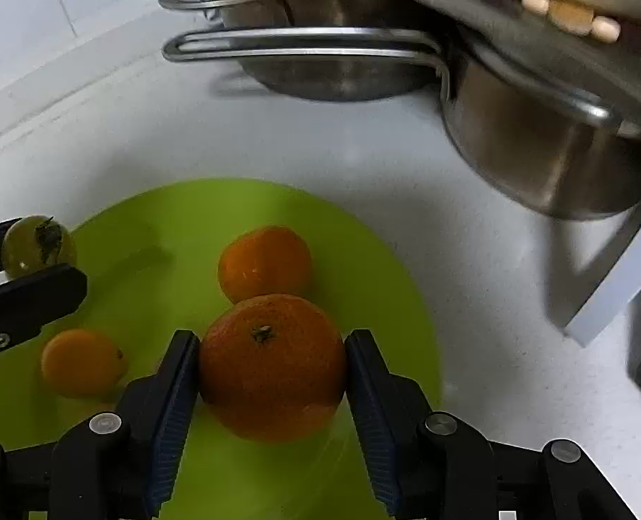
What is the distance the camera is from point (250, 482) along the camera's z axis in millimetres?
157

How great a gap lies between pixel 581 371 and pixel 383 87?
21.3 cm

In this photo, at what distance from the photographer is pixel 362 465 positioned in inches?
5.96

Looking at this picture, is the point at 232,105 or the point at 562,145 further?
the point at 232,105

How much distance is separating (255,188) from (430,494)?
0.182m

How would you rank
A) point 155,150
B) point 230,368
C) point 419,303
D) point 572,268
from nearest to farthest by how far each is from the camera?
point 230,368, point 419,303, point 572,268, point 155,150

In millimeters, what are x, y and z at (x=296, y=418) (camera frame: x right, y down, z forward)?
(-5, 39, 102)

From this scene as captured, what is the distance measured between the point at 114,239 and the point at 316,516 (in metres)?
0.172

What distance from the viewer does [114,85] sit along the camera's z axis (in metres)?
0.338

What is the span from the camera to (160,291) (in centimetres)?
21.0

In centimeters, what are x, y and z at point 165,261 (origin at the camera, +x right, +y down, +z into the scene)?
(-8.0, 0.2, 21.8)

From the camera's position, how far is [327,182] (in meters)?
0.249

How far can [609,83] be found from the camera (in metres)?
0.099

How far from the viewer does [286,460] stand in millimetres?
161

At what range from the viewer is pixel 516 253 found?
213 millimetres

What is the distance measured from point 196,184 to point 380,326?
0.125m

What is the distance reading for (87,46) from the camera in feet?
1.043

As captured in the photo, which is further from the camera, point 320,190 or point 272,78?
point 272,78

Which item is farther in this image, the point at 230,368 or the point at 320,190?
the point at 320,190

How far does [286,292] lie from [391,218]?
8.3 centimetres

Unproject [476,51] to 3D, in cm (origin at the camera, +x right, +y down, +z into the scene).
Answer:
(7.8, -9.8, 18.5)

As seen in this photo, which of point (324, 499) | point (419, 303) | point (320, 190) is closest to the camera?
point (324, 499)

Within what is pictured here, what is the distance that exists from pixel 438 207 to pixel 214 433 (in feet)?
0.528
